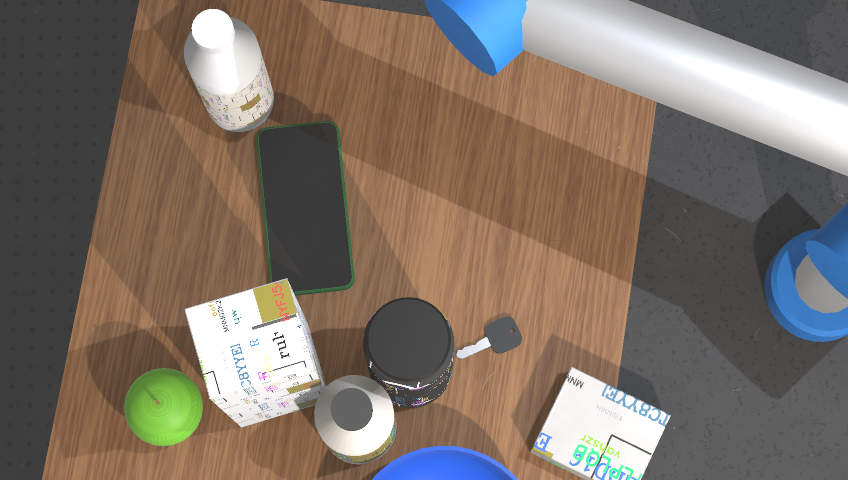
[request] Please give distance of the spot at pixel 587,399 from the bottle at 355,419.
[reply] 0.7 ft
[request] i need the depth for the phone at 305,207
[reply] 4.6 ft
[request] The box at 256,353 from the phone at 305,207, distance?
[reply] 0.8 ft
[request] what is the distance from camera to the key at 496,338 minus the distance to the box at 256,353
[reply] 0.7 ft
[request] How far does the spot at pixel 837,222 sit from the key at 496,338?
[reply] 1.0 ft
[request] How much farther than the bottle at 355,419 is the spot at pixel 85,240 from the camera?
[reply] 3.0 ft
